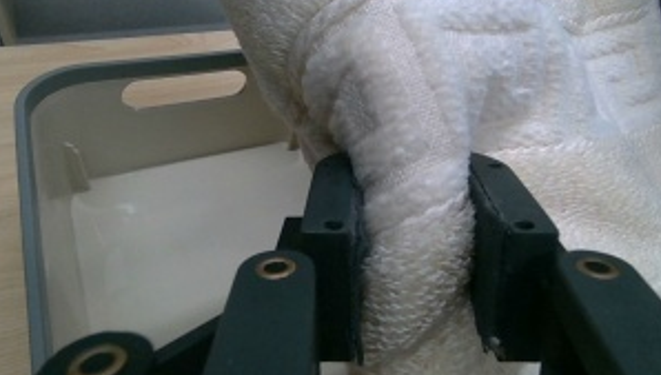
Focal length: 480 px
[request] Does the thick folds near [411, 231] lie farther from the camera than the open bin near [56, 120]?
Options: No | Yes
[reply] No
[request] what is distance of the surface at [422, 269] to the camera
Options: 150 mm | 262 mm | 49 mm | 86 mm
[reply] 86 mm
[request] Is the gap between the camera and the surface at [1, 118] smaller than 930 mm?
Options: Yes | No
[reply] Yes
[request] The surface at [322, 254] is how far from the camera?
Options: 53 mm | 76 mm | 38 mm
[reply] 76 mm
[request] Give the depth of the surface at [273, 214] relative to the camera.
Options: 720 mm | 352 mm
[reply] 352 mm
